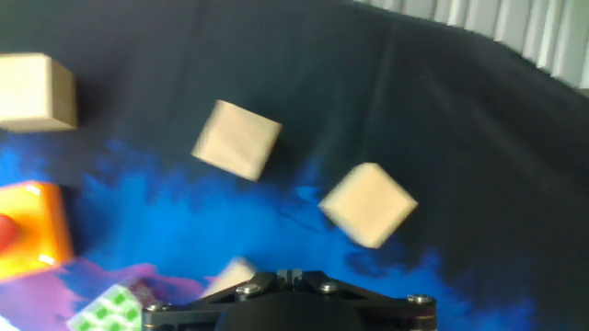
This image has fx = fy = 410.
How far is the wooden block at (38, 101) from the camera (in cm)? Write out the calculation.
True size: about 7.8 cm
Opposite edges: (38, 53), (38, 131)
Apparent size = 131 - 53 = 78 px
Distance from the camera = focal length * true size / apparent size = 410 * 7.8 / 78 = 41.0 cm
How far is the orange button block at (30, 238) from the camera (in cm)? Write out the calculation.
True size: about 7.8 cm
Opposite edges: (19, 184), (38, 272)
Apparent size = sqrt((38 - 19)^2 + (272 - 184)^2) = 90 px
Distance from the camera = focal length * true size / apparent size = 410 * 7.8 / 90 = 35.5 cm
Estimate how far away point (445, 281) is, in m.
0.458
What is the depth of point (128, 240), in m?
0.428
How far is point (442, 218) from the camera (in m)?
0.464
